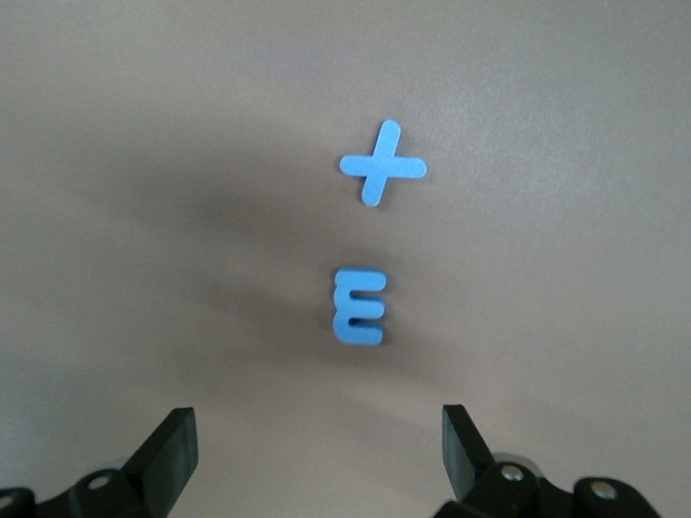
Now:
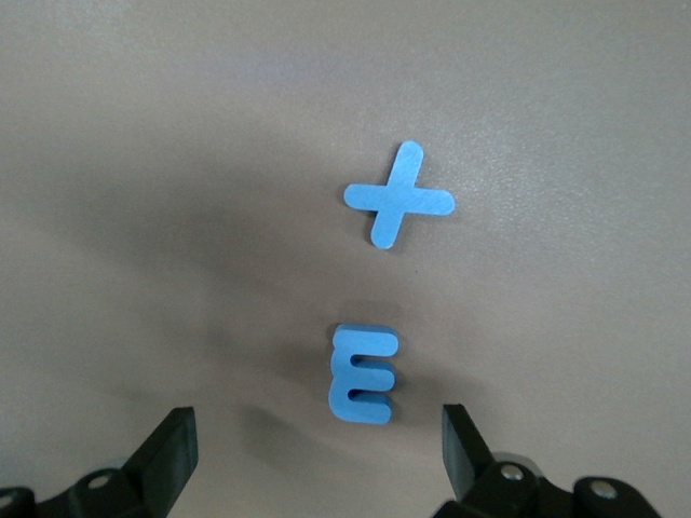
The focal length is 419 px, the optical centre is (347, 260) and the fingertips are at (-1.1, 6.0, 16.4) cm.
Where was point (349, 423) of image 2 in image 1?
[350, 345]
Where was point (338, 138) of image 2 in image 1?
[334, 120]
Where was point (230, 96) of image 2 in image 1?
[248, 89]
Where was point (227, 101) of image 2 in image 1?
[246, 94]
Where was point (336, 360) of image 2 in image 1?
[338, 296]
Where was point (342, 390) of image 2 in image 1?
[343, 319]
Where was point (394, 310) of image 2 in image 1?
[382, 255]
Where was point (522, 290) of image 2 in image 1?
[484, 237]
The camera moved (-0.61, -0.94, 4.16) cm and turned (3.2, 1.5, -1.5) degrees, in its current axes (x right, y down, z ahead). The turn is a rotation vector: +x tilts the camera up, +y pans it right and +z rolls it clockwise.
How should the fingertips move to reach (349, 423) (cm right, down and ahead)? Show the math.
Match in image 1: (350, 345)
Lens distortion: small
With the camera's turn undone = (350, 345) rotated by (-3.2, -1.5, 1.5) degrees = (336, 370)
Disparity in y = 370 - 423 = -53 px
Pixels from centre = 370 - 260 = 110 px
Depth = (focal length * move down - pixels from centre * move ahead) / disparity = (419 * (-0.94) - 110 * 4.16) / (-53) = (-393.86 - 457.6) / (-53) = -851.46 / (-53) = 16.1 cm
Right of the camera = (x - centre x) * depth / focal length = (349 - 347) * 16.1 / 419 = 0.1 cm
Down from the camera = (y - centre y) * depth / focal length = (423 - 260) * 16.1 / 419 = 6.3 cm
From the fingertips = (right, down, depth) - fingertips = (0.1, 6.3, 16.1) - (-1.1, 6.0, 16.4) = (1.2, 0.3, -0.3) cm
If I closed now, would that point be between the fingertips? yes
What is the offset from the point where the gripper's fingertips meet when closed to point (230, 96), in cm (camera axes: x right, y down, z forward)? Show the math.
Match in image 1: (248, 89)
Lens distortion: small
With the camera's turn undone = (248, 89) rotated by (-3.2, -1.5, 1.5) degrees = (243, 112)
Disparity in y = 112 - 96 = 16 px
Pixels from centre = 112 - 260 = -148 px
Depth = (focal length * move down - pixels from centre * move ahead) / disparity = (419 * (-0.94) - (-148) * 4.16) / 16 = (-393.86 - (-615.68)) / 16 = 221.82 / 16 = 13.9 cm
Right of the camera = (x - centre x) * depth / focal length = (230 - 347) * 13.9 / 419 = -3.9 cm
Down from the camera = (y - centre y) * depth / focal length = (96 - 260) * 13.9 / 419 = -5.4 cm
From the fingertips = (right, down, depth) - fingertips = (-3.9, -5.4, 13.9) - (-1.1, 6.0, 16.4) = (-2.8, -11.4, -2.5) cm
If I closed now, would that point be between the fingertips? no
